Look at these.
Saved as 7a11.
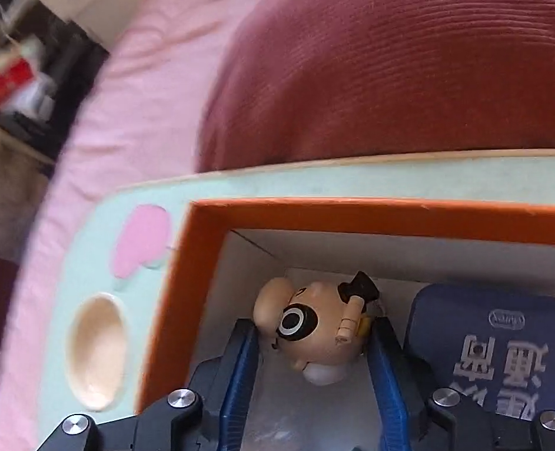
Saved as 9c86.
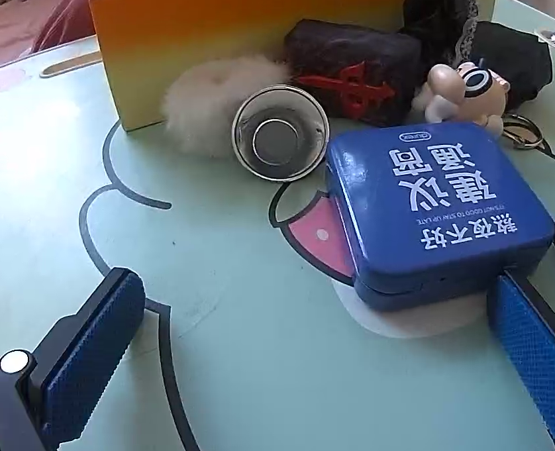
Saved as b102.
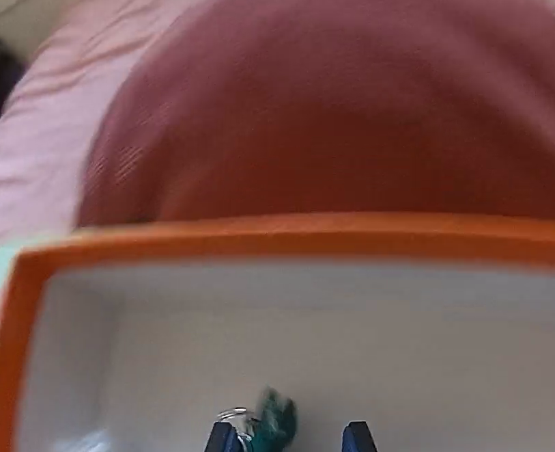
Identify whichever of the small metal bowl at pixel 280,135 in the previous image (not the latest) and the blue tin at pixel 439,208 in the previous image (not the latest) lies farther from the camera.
That would be the small metal bowl.
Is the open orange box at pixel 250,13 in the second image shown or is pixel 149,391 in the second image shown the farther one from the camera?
The farther one is the open orange box at pixel 250,13 in the second image shown.
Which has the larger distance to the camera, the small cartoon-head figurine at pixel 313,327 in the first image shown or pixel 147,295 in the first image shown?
My answer is pixel 147,295 in the first image shown.
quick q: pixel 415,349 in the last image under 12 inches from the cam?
Yep
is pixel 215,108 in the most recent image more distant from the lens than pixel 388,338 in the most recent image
Yep
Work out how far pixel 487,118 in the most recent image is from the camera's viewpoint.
The camera is 6.1 inches from pixel 487,118 in the most recent image.
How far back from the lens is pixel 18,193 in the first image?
I'd say 56.9 inches.
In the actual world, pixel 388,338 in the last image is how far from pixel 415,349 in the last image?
About 0.4 inches.
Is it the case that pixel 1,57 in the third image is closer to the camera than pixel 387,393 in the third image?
Nope
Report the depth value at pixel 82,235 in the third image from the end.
10.8 inches, roughly.
